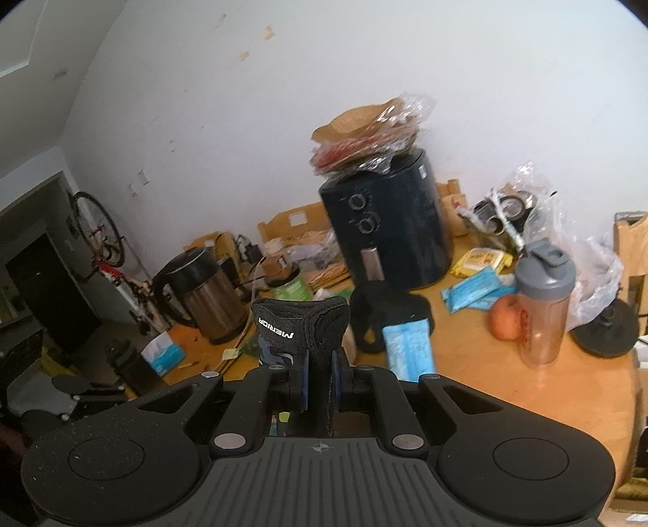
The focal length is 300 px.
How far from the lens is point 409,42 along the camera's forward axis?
609 mm

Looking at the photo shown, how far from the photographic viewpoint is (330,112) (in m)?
0.85

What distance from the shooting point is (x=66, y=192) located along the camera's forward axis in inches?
78.44

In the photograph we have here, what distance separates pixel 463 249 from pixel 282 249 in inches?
17.89

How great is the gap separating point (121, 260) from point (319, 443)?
217.0 cm

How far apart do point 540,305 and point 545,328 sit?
0.04 metres

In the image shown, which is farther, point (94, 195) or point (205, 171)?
point (94, 195)

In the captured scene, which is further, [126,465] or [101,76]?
[101,76]

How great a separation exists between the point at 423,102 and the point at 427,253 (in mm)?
320

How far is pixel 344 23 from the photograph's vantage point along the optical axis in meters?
0.64

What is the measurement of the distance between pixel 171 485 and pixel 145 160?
175.5 cm

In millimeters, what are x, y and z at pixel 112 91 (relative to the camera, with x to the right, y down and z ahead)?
(-1177, -1076, 1166)

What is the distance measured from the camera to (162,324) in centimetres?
195.9

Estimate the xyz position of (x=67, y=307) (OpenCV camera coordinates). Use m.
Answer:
(-3.703, 0.377, 3.296)

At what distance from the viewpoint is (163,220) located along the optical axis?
1.57 meters

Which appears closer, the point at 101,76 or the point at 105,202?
the point at 101,76

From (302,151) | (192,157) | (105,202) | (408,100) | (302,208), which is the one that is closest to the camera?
(408,100)

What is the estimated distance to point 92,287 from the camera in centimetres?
316.3

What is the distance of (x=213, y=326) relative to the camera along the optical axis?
78.0 cm

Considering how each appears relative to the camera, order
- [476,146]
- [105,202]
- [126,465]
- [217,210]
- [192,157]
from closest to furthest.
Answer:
[126,465]
[476,146]
[192,157]
[217,210]
[105,202]

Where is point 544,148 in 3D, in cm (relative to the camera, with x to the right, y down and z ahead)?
(61.5, -36.4, 60.1)

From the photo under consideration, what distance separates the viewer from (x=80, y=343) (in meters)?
3.38

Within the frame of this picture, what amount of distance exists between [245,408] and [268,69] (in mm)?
1069
